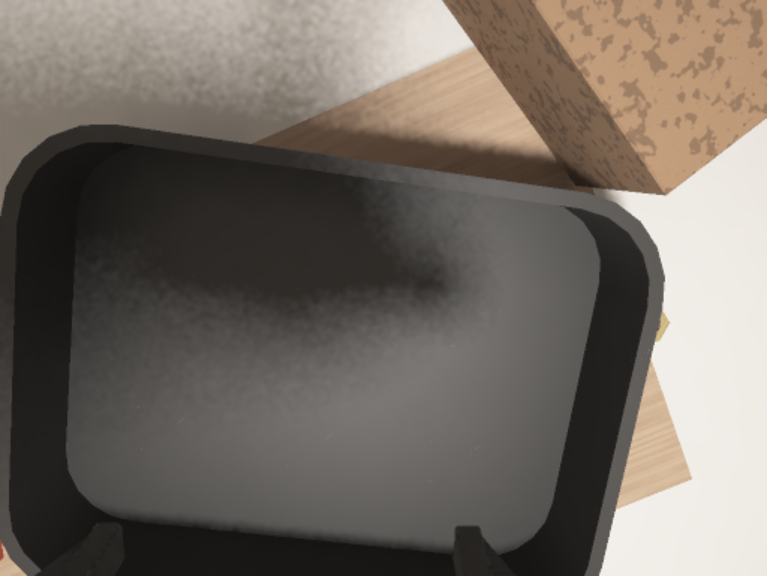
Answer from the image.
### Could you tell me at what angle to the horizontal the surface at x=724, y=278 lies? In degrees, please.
0

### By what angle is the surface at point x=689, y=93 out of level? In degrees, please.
0

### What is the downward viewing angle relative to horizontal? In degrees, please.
78

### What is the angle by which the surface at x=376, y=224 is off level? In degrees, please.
0

